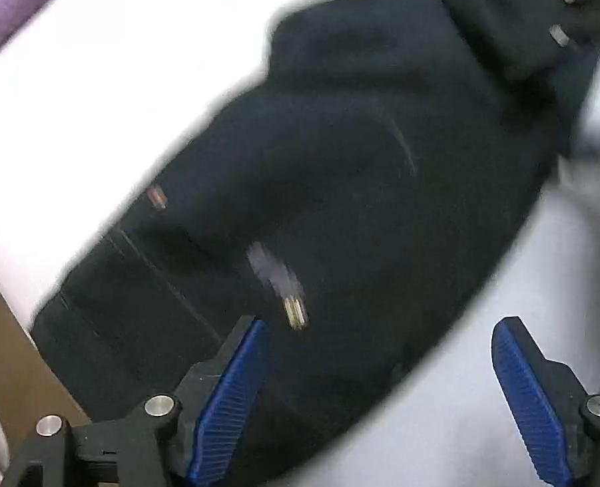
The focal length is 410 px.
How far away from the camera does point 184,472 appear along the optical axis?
6.5cm

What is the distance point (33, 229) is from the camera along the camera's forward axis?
370 mm

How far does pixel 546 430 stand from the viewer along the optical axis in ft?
0.222

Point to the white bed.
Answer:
[458,454]

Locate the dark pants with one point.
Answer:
(364, 160)

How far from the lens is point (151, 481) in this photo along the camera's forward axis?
0.058 metres

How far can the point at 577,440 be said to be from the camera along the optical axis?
5.9 cm

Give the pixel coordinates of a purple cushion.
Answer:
[12,0]

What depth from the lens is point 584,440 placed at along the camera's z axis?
58mm

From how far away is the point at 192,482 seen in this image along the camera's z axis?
6.4 centimetres

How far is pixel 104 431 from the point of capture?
7.6 centimetres

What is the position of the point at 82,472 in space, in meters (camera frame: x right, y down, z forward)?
(-0.048, 0.047, 0.068)
